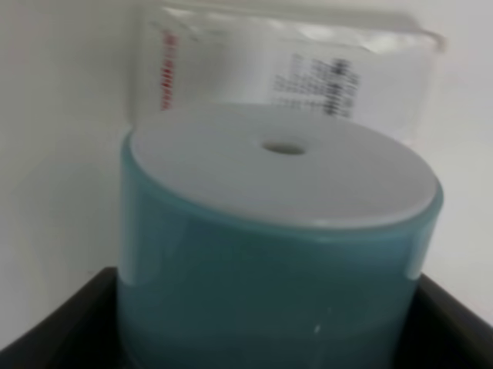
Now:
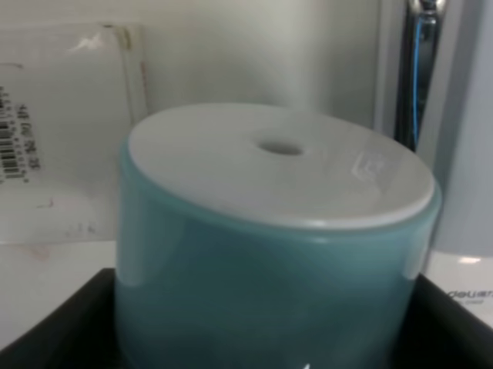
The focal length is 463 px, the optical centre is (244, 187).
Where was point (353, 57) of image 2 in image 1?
out of view
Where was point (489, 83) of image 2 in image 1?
out of view
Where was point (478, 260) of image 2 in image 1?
out of view
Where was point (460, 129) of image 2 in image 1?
out of view
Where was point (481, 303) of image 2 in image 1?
out of view
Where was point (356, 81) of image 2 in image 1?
out of view
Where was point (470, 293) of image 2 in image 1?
out of view
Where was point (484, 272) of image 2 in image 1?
out of view
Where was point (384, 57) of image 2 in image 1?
out of view
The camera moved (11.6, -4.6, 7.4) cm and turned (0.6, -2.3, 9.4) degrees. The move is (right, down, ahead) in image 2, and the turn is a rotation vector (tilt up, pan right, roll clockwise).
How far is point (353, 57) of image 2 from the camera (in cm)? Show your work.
Match in image 1: out of view, so can't triangulate
Depth by eye ≈ 18.5 cm
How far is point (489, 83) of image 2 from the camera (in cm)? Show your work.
Match in image 1: out of view, so can't triangulate
Depth by eye ≈ 11.4 cm
